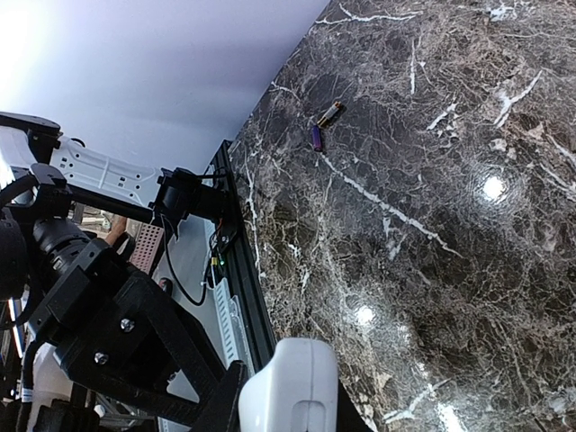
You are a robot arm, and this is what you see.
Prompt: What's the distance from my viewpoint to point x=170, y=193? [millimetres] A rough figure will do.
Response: 504 mm

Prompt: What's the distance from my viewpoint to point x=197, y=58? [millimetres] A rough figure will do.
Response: 574 mm

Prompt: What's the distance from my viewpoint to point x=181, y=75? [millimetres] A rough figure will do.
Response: 591 mm

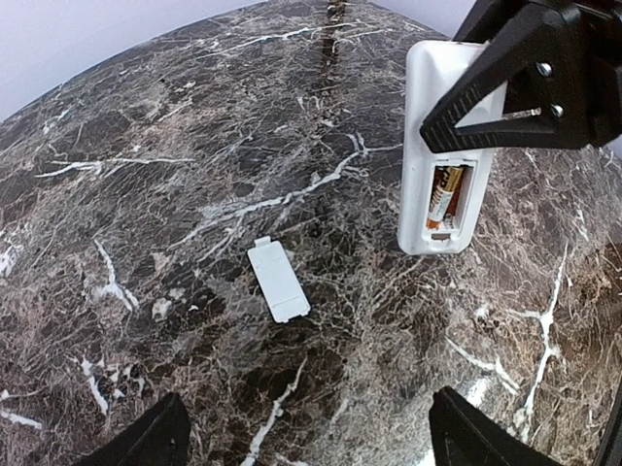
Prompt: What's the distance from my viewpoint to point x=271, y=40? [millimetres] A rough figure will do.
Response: 405 mm

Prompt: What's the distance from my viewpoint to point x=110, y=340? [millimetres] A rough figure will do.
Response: 185 mm

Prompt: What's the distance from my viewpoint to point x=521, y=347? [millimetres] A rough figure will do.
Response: 202 mm

